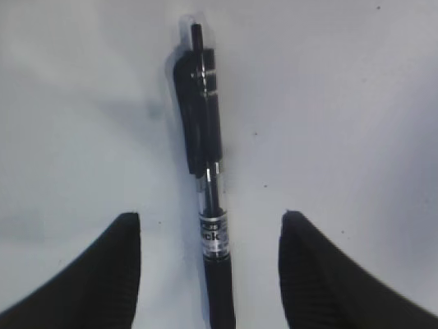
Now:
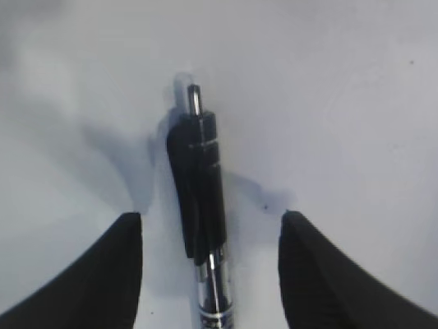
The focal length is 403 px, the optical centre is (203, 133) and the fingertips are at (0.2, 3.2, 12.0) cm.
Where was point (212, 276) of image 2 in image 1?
[209, 187]
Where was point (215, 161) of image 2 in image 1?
[213, 90]
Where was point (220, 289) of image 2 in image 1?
[216, 198]
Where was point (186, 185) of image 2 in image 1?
[189, 109]
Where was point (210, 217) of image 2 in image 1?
[209, 137]
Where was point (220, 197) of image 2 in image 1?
[217, 120]
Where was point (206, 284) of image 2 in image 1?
[204, 193]
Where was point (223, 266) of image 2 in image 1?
[219, 180]
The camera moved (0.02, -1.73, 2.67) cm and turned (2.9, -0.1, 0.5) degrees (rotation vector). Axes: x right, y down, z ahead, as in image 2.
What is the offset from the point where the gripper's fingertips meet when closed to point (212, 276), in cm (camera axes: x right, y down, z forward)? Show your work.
In image 1: (209, 187)
Lens distortion: small
With the camera's turn undone = (209, 187) rotated by (-2.9, 0.1, -0.5) degrees = (210, 208)
Shift in y = 208 − 276 = -68 px
Pixels from centre = 208 − 133 = 75 px
Depth = (focal length × move down − pixels from centre × move ahead) / shift = (403 × (-1.73) − 75 × 2.67) / (-68) = (-697.19 − 200.25) / (-68) = -897.44 / (-68) = 13.2 cm
Right of the camera = (x − centre x) × depth / focal length = (212 − 203) × 13.2 / 403 = 0.3 cm
Down from the camera = (y − centre y) × depth / focal length = (276 − 133) × 13.2 / 403 = 4.7 cm
From the fingertips = (right, down, depth) − fingertips = (0.3, 4.7, 13.2) − (0.2, 3.2, 12.0) = (0.1, 1.5, 1.2) cm
Is that point where the fingertips would close? maybe
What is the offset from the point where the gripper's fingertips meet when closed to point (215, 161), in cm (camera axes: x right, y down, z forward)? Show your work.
In image 1: (213, 90)
Lens distortion: small
With the camera's turn undone = (213, 90) rotated by (-2.9, 0.1, -0.5) degrees = (213, 110)
Shift in y = 110 − 161 = -51 px
Pixels from centre = 110 − 133 = -23 px
Depth = (focal length × move down − pixels from centre × move ahead) / shift = (403 × (-1.73) − (-23) × 2.67) / (-51) = (-697.19 − (-61.41)) / (-51) = -635.78 / (-51) = 12.5 cm
Right of the camera = (x − centre x) × depth / focal length = (215 − 203) × 12.5 / 403 = 0.4 cm
Down from the camera = (y − centre y) × depth / focal length = (161 − 133) × 12.5 / 403 = 0.9 cm
From the fingertips = (right, down, depth) − fingertips = (0.4, 0.9, 12.5) − (0.2, 3.2, 12.0) = (0.2, -2.3, 0.5) cm
Is that point where the fingertips would close? no
